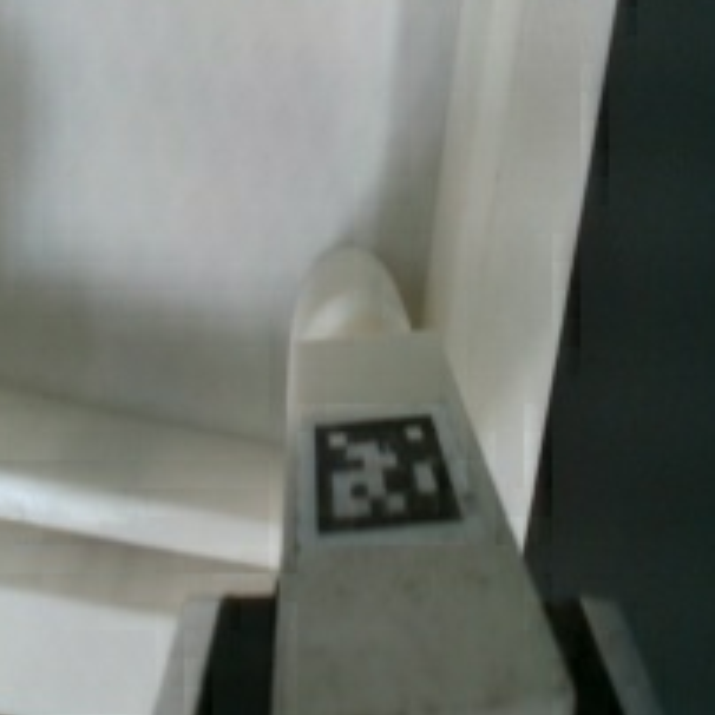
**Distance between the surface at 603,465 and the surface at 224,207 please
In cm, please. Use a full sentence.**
The surface at 224,207 lies at a distance from the surface at 603,465 of about 12.1 cm.

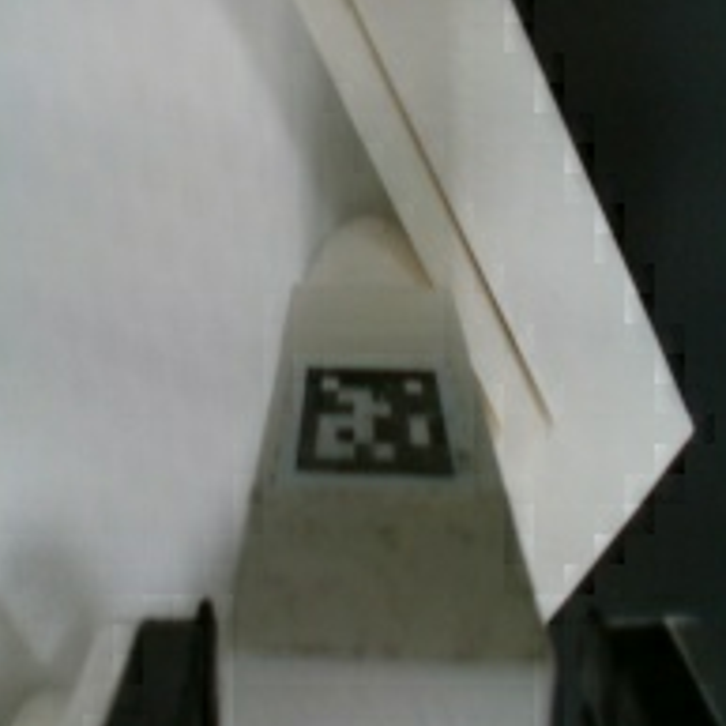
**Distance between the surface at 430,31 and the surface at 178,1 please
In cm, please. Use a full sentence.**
The surface at 178,1 lies at a distance from the surface at 430,31 of about 5.8 cm.

